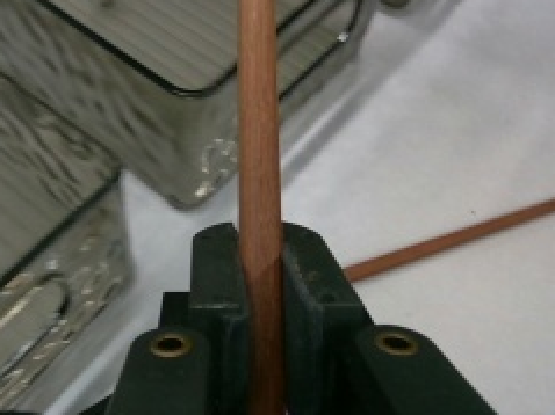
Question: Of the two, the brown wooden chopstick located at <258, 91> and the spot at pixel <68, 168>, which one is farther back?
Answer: The spot at pixel <68, 168>

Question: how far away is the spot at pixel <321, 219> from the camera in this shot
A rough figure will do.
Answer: 236mm

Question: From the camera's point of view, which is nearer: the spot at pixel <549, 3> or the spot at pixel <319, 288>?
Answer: The spot at pixel <319, 288>

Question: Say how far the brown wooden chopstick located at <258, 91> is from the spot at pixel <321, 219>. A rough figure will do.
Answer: 134mm

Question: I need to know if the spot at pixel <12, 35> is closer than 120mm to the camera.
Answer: Nope

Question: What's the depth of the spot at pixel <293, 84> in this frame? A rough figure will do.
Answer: 234mm

